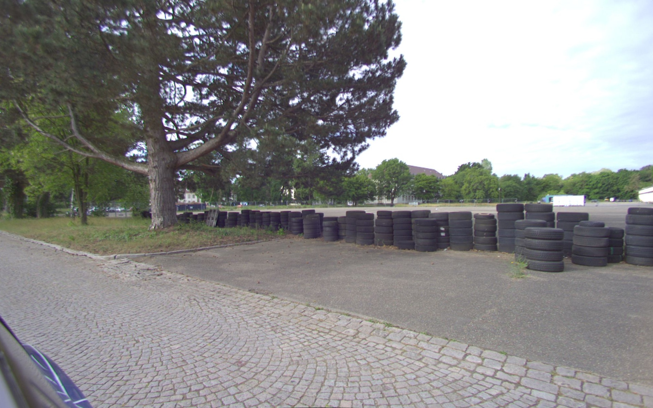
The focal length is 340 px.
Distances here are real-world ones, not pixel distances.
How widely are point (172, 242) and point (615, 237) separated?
12112 millimetres

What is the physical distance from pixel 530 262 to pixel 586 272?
2.96ft

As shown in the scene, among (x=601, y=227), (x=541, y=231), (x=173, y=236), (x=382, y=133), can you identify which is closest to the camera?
(x=541, y=231)

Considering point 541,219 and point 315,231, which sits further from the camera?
point 315,231

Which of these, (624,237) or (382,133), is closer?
(624,237)

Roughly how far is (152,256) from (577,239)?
35.9 feet

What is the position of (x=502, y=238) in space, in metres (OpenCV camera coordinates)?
(4.91, 0.93, 9.21)

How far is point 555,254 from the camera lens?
6516 millimetres

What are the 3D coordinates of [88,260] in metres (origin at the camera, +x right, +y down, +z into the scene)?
(-6.96, 1.66, 10.12)

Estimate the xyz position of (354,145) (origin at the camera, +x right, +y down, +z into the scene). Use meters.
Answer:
(1.43, -2.41, 14.60)

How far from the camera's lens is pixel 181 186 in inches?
806

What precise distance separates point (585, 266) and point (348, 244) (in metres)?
6.88

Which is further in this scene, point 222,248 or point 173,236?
point 173,236

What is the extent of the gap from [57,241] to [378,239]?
13721 mm

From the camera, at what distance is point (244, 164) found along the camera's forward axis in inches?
429

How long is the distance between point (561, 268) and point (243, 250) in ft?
28.0

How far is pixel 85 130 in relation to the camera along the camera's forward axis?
746 inches

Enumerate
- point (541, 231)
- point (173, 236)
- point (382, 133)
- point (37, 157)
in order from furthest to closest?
point (37, 157)
point (382, 133)
point (173, 236)
point (541, 231)

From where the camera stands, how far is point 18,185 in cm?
3254

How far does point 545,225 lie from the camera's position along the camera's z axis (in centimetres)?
733

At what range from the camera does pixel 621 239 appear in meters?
7.34

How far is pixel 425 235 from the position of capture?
381 inches

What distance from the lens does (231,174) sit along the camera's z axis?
1366 cm
